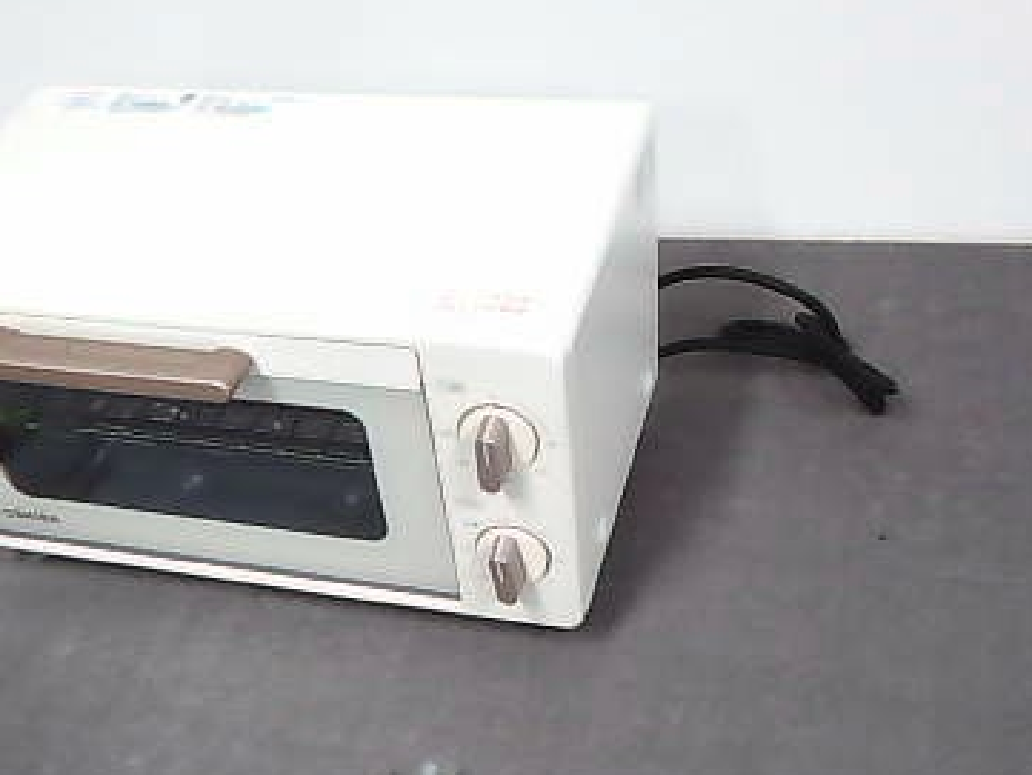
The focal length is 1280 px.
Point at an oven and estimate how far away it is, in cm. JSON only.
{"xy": [298, 224], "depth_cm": 61.6}
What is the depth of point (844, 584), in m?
0.691
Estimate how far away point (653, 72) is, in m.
0.848
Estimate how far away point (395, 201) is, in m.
0.621
